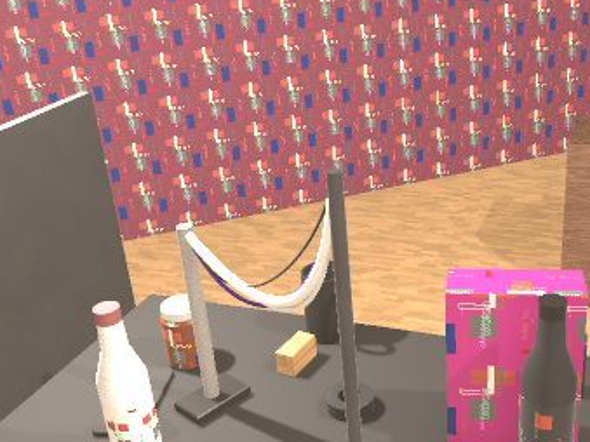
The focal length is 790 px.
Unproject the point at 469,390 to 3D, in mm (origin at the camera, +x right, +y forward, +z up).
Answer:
(206, 922, -201)

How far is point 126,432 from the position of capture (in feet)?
3.06

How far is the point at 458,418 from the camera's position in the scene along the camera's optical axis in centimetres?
94.2

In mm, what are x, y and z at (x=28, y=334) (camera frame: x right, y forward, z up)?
(-406, 1217, -175)

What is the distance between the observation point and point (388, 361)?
1150mm

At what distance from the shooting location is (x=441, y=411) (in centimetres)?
103.1

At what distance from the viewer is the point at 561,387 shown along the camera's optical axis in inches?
32.57

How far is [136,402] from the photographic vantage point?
923 millimetres

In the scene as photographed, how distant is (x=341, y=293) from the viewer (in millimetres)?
799

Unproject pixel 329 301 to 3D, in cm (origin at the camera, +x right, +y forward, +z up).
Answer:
(5.2, 117.7, -12.1)

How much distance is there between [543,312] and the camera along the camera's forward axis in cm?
81.3

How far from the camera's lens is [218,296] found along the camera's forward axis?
2893mm
